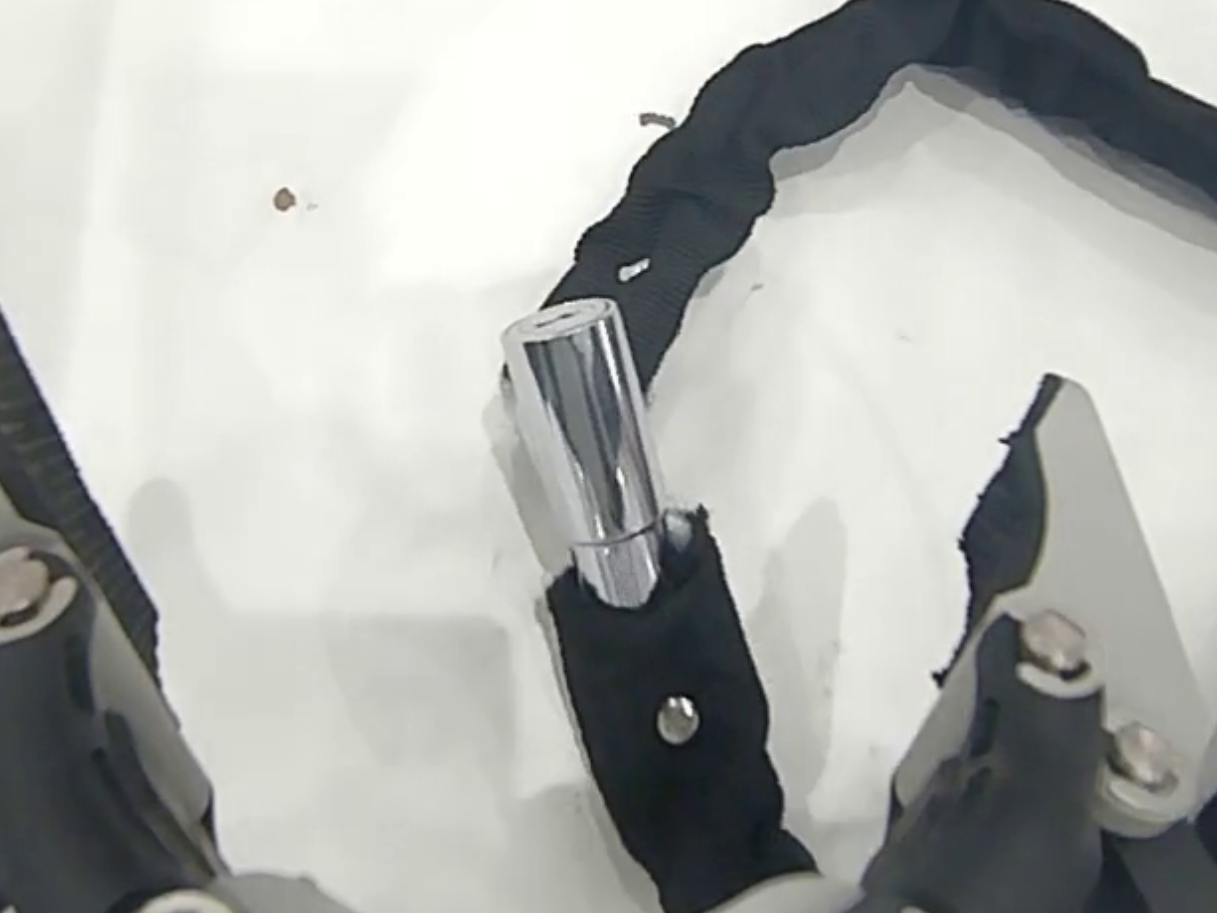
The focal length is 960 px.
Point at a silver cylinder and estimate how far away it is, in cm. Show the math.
Position in the image: (575, 396)
Opposite edges: (553, 306), (628, 607)
Size in pixels = √((628 − 553)² + (607 − 306)²) = 310 px
True size ≈ 4.7 cm
Depth = focal length × true size ÷ size in pixels = 960 × 4.7 ÷ 310 = 14.6 cm
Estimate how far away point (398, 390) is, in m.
0.182
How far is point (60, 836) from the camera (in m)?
0.068
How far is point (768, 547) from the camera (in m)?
0.175
